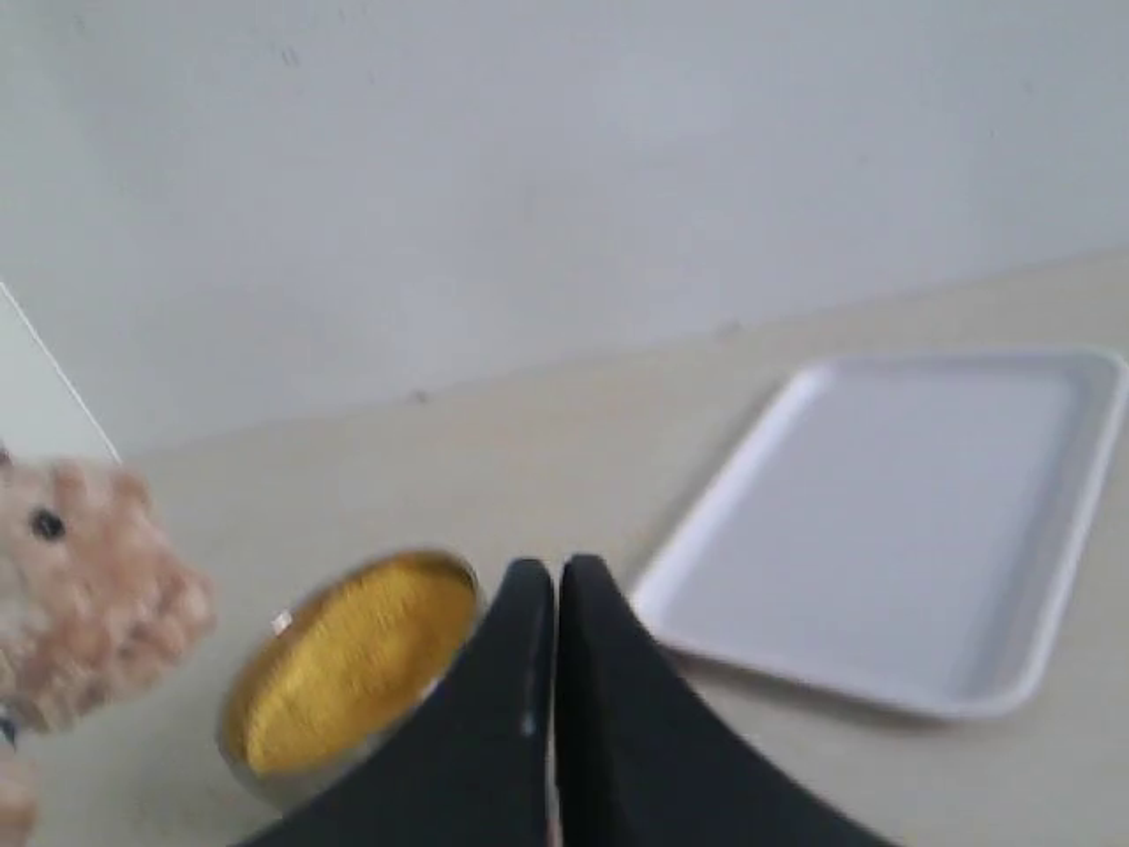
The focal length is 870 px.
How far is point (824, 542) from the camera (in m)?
0.457
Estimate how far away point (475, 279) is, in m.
0.764
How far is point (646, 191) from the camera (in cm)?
66.6
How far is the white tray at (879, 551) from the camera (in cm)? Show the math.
Real size ≈ 19.8 cm
Edge pixels: (730, 459), (1079, 552)
Size in the image = √((1079 − 730)² + (552 − 459)²) = 361 px
Depth = focal length × real size ÷ size in the image = 870 × 19.8 ÷ 361 = 47.7 cm
